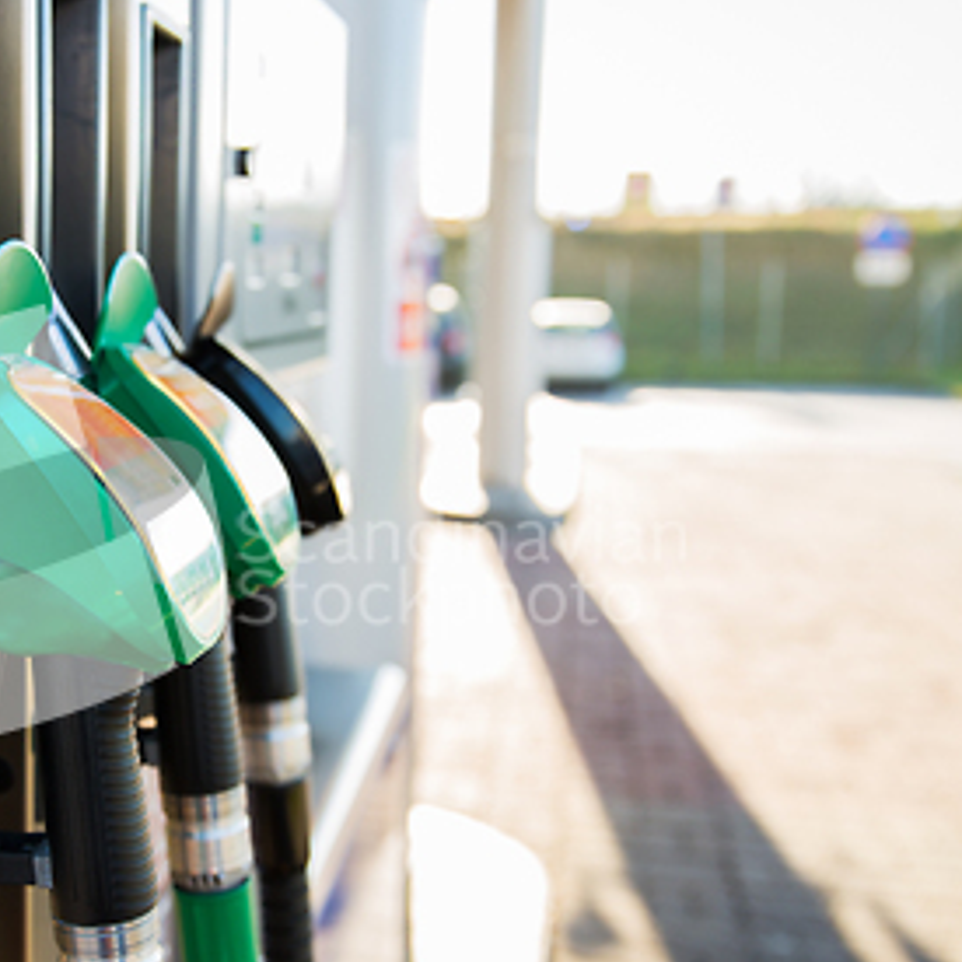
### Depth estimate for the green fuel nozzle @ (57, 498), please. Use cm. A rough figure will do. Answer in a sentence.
The estimated depth of the green fuel nozzle @ (57, 498) from the camera is 100 centimeters.

